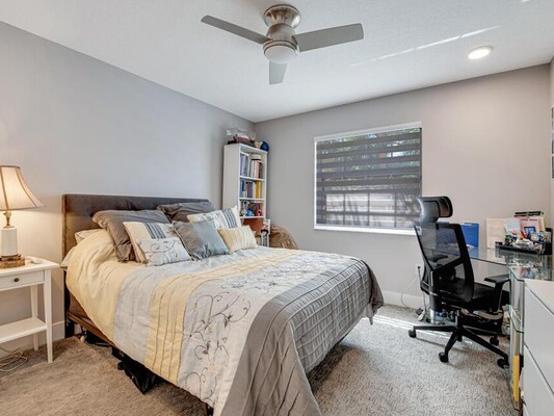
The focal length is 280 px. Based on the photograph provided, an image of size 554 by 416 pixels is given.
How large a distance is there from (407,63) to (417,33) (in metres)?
0.49

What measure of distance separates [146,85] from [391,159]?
9.67 ft

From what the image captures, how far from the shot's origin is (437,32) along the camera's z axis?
7.17ft

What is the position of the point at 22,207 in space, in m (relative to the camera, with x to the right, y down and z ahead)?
(-1.75, 0.00, 1.91)

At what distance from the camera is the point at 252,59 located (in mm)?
2578

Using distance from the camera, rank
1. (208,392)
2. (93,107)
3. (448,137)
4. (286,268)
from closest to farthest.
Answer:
(208,392), (286,268), (93,107), (448,137)

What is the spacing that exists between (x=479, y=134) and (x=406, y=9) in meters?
1.67

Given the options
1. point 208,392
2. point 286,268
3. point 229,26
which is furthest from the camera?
point 286,268

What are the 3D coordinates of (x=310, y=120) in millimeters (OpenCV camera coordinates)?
(473, -1259, 4038)

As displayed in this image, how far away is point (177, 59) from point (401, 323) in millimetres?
3337

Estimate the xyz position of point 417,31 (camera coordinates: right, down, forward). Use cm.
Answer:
(108, -135, 217)

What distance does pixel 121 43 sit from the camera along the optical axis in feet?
7.66

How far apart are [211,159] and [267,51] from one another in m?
2.14

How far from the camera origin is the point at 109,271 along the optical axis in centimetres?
201

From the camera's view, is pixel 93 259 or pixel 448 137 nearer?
pixel 93 259

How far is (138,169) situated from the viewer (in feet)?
9.81

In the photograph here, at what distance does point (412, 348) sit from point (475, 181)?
71.8 inches

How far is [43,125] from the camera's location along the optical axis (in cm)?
231

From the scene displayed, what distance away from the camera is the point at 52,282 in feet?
7.79

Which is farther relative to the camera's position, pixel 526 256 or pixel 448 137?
pixel 448 137

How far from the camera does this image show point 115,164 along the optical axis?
279cm

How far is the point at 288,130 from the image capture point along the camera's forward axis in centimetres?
423

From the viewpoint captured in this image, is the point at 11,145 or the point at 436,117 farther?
the point at 436,117
